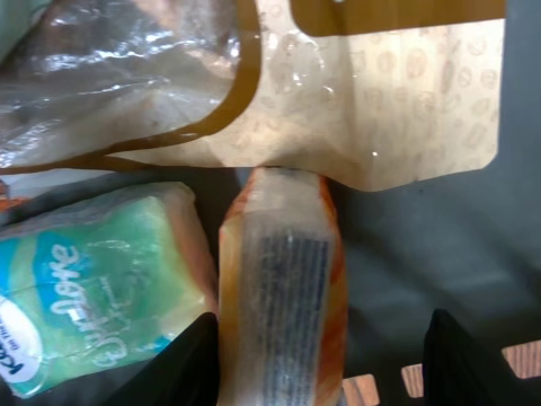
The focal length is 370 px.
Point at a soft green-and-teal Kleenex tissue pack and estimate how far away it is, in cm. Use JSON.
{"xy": [78, 292], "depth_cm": 10.5}
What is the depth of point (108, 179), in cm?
12.5
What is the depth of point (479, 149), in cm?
11.7
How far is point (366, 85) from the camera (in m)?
0.098
